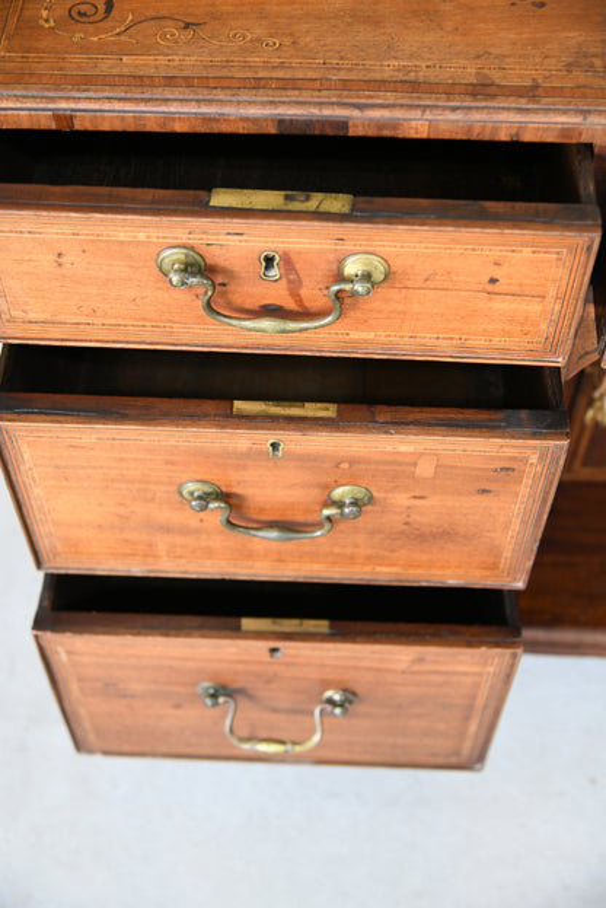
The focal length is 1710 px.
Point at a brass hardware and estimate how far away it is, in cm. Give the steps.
Location: (351, 282)
Opposite edges: (171, 284), (386, 279)
Apparent size = √((386 − 171)² + (284 − 279)²) = 215 px
Real size ≈ 11.3 cm
Depth = focal length × real size ÷ apparent size = 1710 × 11.3 ÷ 215 = 89.9 cm
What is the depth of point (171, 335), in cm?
94.0
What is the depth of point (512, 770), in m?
1.23
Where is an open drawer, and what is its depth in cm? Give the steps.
Location: (278, 668)
Opposite edges: (42, 655), (510, 681)
Apparent size = √((510 − 42)² + (681 − 655)²) = 469 px
Real size ≈ 30.7 cm
Depth = focal length × real size ÷ apparent size = 1710 × 30.7 ÷ 469 = 111.9 cm
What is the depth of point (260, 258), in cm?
89.5
